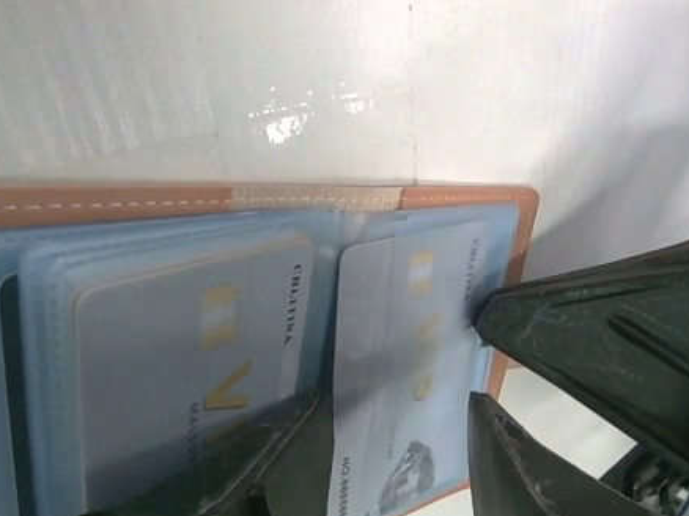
Along the line the hand is pointing, how far ahead of the fingertips does the white VIP card at pixel <405, 340> lie?

Approx. 0.7 in.

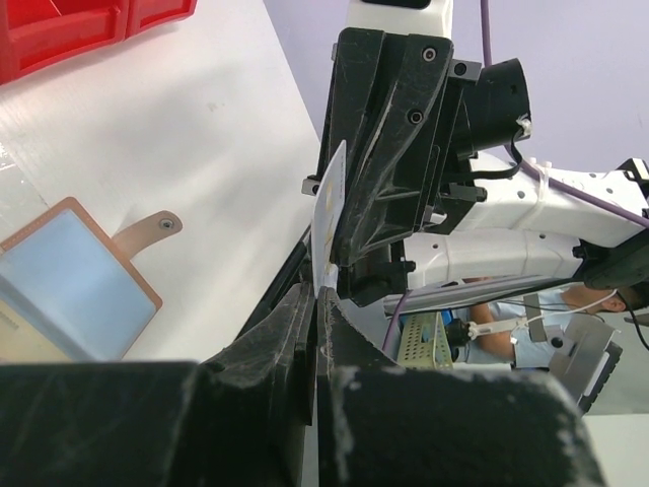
Along the line the hand is pointing, how far ahead of the fingertips does the white card lie?

Approx. 1.0 in.

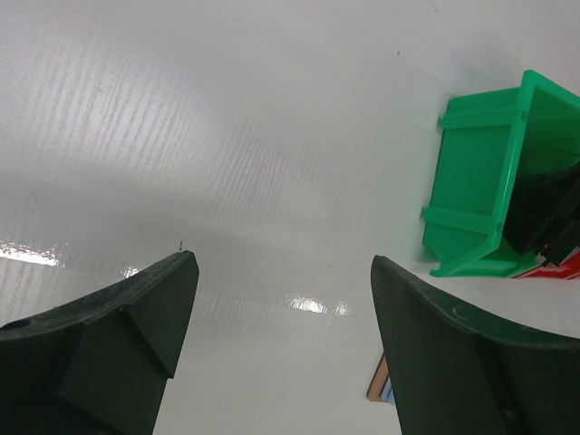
Along the line the hand is pointing, how far ahead of the fingertips does the green bin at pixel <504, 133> lie?

Approx. 6.1 in.

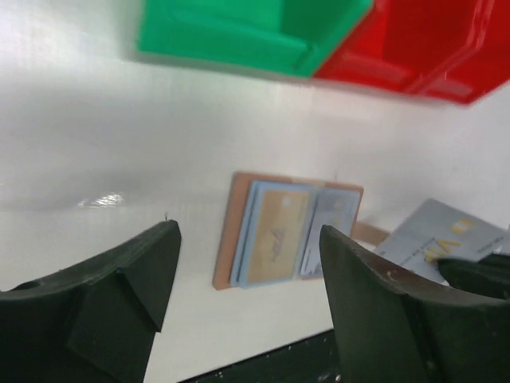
Along the line the hand is pointing, how far ahead of the fingertips does the white VIP card at pixel <438, 230> lie?

Approx. 1.1 in.

